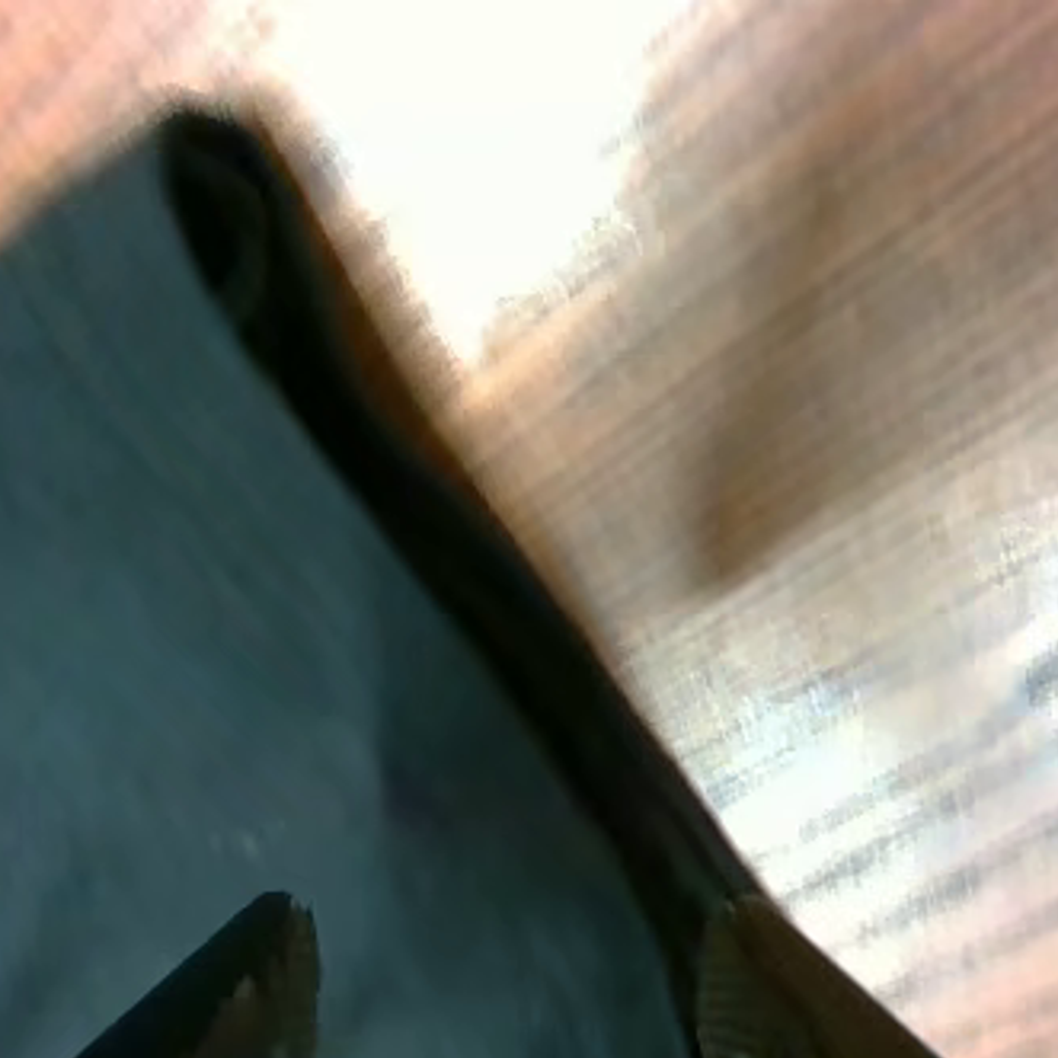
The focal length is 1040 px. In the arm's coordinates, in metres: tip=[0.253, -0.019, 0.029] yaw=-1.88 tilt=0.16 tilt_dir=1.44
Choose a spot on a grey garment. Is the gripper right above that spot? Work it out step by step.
Grey garment: pixel (20, 685)
Spot straight below the gripper: (557, 709)
Offset right in the image: about -0.078 m
Offset up in the image: about -0.008 m (measured parallel to the ground, though from here the point appears above the landing spot)
Image right, in the arm's axes = (cos(yaw), sin(yaw)) = (cos(-1.88), sin(-1.88)) = (-0.304, -0.953)
Image up, in the arm's axes = (-sin(yaw), cos(yaw)) = (0.953, -0.304)
Move = offset right * image right + offset up * image up = -0.078 * (-0.304, -0.953) + (-0.008) * (0.953, -0.304) = (0.016, 0.077) m
Target = tip + move = (0.253, -0.019) + (0.016, 0.077) = (0.269, 0.058) m
Distance to move = sqrt(0.016^2 + 0.077^2) = 0.079 m
Lined up (within 0.02 m)? 0.079 >= 0.02, so no
